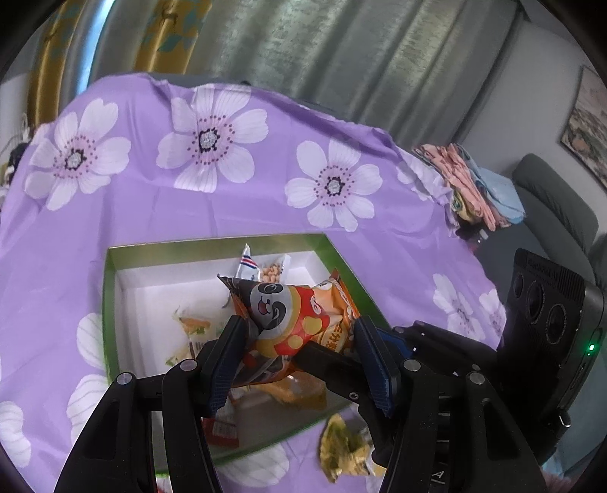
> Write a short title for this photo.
Gripper Holding a Snack Bag
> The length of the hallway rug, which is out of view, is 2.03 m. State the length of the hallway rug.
The hallway rug is 2.03 m long.
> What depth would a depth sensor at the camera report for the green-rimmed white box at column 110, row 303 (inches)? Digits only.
6.0
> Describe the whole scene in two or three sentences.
A black gripper holds an orange snack bag with a cartoon panda over a white box with a green rim, which has more snack packets inside. The box sits on a purple cloth printed with large white flowers. Behind it are grey curtains, a pile of folded clothes and a dark grey sofa.
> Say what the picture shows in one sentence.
A black gripper holds an orange panda snack bag above a green-rimmed box of snacks on a purple flowered cloth.
